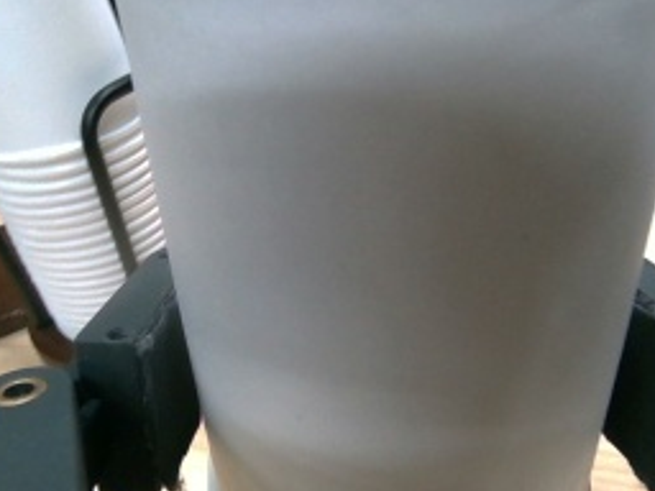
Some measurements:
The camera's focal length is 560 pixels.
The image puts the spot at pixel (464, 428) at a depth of 5.9 cm.
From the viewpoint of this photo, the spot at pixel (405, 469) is 6.1 cm away.
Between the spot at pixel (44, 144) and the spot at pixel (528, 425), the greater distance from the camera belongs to the spot at pixel (44, 144).
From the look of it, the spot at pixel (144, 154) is 23.5 cm from the camera.
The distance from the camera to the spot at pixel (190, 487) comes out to 21.2 cm.
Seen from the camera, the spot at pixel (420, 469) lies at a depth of 6.1 cm.
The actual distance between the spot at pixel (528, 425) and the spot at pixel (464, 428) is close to 0.8 cm.
